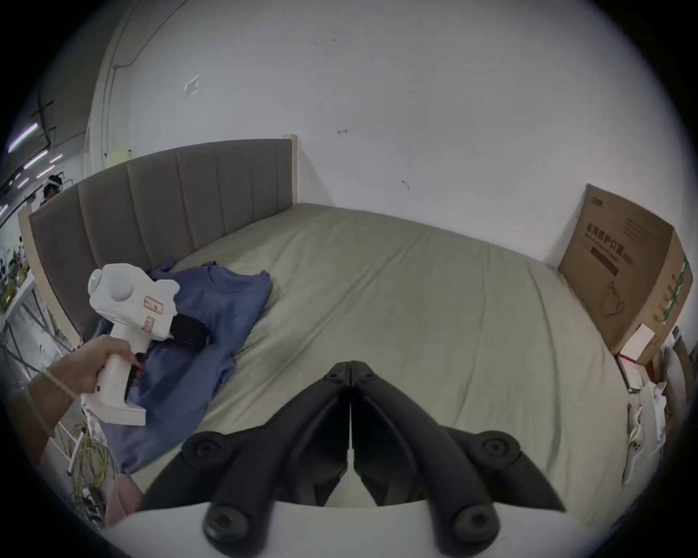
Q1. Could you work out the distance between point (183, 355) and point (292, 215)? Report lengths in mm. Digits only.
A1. 735

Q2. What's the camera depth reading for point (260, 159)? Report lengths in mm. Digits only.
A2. 722

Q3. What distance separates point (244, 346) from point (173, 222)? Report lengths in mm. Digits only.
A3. 488

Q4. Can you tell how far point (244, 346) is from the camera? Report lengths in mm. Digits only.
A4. 303

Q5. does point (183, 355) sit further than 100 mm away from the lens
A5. yes

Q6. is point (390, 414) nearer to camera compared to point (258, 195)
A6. yes

